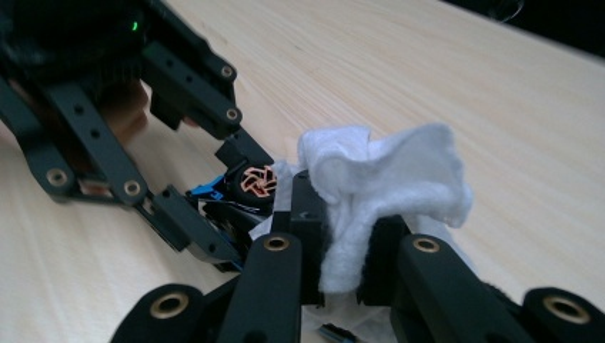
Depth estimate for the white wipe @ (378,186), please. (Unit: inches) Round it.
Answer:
3 inches.
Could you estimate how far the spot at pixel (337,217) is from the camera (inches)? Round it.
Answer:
Approximately 3 inches.
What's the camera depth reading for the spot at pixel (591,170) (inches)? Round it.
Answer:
9 inches, roughly.
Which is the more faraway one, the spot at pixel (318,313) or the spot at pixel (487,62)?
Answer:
The spot at pixel (487,62) lies farther out.
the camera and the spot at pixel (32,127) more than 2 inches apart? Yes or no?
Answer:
Yes
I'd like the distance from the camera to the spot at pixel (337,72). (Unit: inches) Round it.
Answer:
The spot at pixel (337,72) sits about 12 inches away.
